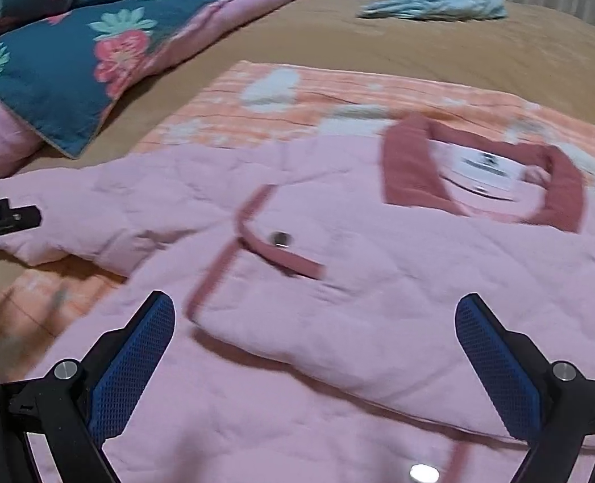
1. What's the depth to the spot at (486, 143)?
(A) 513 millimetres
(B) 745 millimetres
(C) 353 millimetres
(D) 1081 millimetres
(C) 353 millimetres
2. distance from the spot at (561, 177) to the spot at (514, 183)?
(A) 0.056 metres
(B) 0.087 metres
(A) 0.056 metres
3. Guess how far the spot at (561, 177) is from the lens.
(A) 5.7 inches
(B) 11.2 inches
(B) 11.2 inches
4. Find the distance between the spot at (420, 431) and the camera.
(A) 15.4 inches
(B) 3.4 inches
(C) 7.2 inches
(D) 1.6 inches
(C) 7.2 inches
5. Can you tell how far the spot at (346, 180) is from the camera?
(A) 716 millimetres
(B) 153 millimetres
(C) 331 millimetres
(C) 331 millimetres
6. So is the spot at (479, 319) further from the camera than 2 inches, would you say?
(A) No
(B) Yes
(B) Yes
